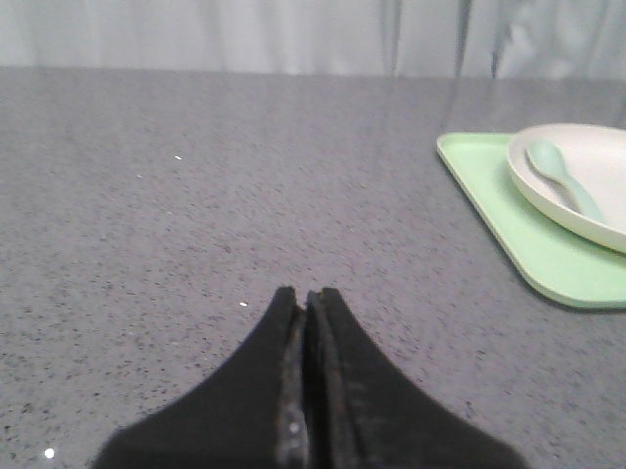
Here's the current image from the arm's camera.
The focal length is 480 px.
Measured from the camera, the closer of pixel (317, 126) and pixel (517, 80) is pixel (317, 126).
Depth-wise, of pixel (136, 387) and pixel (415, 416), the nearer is pixel (415, 416).
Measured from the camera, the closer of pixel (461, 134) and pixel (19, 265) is pixel (19, 265).
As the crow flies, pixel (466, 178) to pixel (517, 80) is 378 millimetres.
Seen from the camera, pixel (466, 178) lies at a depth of 483 millimetres.
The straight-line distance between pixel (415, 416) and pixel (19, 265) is 355 millimetres.
